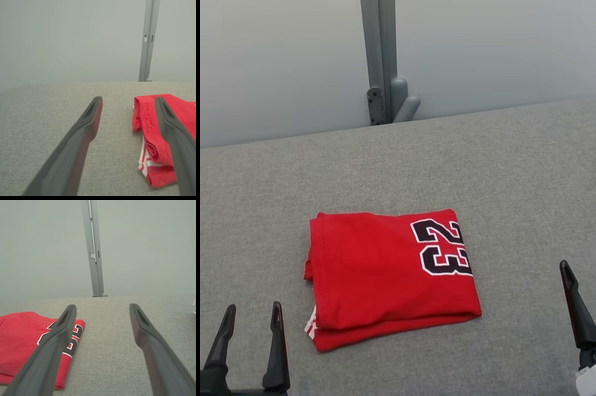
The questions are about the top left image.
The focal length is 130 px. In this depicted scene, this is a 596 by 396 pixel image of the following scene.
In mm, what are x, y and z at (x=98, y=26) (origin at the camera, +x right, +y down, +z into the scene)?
(5, -363, 671)

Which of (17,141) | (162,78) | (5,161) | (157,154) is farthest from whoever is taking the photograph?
(162,78)

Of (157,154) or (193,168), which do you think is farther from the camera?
(157,154)

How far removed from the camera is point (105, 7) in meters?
0.625

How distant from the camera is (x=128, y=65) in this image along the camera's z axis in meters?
0.760

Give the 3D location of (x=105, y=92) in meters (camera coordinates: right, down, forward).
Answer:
(0.025, -0.016, 0.407)

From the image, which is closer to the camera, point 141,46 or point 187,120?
point 187,120

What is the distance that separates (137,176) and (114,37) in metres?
0.664

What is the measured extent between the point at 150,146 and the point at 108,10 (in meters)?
0.667

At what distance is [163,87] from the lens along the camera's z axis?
0.417m

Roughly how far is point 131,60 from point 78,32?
1.060ft

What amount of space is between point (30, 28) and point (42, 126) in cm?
60.5

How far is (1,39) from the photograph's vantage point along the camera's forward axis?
73.7 centimetres

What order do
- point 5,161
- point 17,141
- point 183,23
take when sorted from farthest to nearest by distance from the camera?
point 183,23 → point 17,141 → point 5,161

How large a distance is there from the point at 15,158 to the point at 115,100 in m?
0.236

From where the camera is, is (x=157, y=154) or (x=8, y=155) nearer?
(x=157, y=154)

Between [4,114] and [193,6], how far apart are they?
91.1cm

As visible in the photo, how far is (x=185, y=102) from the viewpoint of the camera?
25.2cm

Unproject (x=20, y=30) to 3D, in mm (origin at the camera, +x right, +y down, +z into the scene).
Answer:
(-377, -333, 709)

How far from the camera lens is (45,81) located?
84.5 cm

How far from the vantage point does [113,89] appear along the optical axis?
16.72 inches

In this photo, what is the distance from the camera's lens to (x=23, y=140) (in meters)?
0.277

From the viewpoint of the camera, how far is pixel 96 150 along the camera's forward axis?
237 millimetres
